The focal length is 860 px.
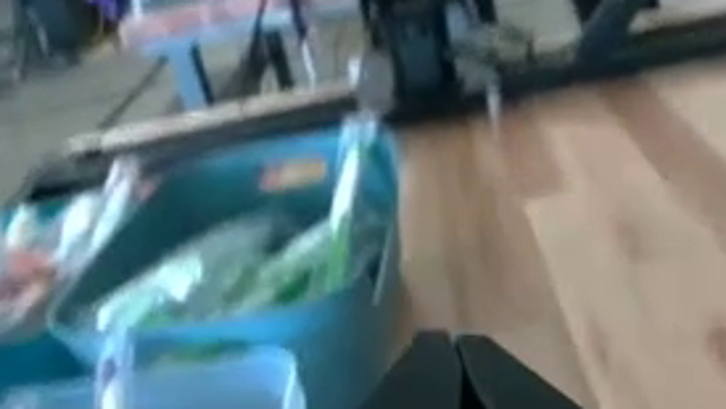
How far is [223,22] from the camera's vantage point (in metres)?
1.793

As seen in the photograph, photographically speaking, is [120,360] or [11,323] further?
[11,323]

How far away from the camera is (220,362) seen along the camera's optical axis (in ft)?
1.101

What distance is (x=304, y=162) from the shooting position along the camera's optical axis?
0.530 meters

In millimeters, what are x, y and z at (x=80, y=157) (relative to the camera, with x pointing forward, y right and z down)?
(841, -275, -46)

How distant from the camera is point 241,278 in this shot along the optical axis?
433 mm

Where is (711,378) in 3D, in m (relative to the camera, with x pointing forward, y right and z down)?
(0.361, 0.149, 0.075)

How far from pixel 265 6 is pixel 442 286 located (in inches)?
55.24

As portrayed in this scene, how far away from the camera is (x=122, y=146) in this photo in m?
0.851

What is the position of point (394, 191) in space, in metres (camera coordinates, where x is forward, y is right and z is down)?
(0.499, 0.019, -0.007)

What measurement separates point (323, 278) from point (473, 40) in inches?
15.67

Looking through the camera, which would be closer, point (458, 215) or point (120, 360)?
point (120, 360)

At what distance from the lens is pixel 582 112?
2.289ft

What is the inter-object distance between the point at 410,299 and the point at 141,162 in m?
0.397

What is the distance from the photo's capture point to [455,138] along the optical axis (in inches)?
27.92

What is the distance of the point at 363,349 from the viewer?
1.230 ft

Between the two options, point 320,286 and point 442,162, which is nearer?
point 320,286

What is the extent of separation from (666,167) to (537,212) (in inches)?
3.72

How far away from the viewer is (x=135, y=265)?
1.562ft

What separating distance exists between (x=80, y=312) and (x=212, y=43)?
4.861ft

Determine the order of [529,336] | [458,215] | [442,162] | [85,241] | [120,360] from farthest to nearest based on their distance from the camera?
[442,162] > [458,215] > [85,241] > [529,336] > [120,360]

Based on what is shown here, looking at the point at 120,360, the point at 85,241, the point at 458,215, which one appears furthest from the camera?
the point at 458,215

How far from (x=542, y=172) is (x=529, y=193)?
0.115 ft
